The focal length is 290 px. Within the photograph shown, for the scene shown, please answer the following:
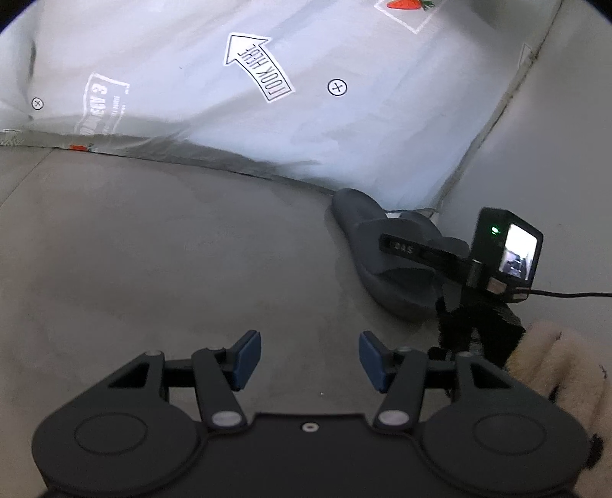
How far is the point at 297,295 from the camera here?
325 mm

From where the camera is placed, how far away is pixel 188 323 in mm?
248

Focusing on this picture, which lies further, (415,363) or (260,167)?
(260,167)

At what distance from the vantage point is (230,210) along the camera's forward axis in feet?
1.253

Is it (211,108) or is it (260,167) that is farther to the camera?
(260,167)

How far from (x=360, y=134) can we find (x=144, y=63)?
1.254 feet

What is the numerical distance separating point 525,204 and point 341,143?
0.350m

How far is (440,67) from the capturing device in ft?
1.177

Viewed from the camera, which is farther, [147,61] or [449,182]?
[449,182]

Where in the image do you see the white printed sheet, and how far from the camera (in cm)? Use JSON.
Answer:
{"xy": [268, 126], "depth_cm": 42.5}

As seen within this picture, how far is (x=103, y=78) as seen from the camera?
11.27 inches

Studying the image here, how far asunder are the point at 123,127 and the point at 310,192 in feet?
1.182

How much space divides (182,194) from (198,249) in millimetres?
109

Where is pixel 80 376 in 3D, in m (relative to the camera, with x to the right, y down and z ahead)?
(-0.193, 0.093, 0.165)

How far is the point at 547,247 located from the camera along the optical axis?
0.343 metres

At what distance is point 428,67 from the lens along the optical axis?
360 millimetres

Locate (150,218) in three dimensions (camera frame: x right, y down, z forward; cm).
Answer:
(-20.1, -5.8, 31.4)

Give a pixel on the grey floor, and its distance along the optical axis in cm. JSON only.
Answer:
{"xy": [161, 245], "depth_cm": 29.4}

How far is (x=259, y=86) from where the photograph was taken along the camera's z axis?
14.53 inches

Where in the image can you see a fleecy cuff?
(566, 368)
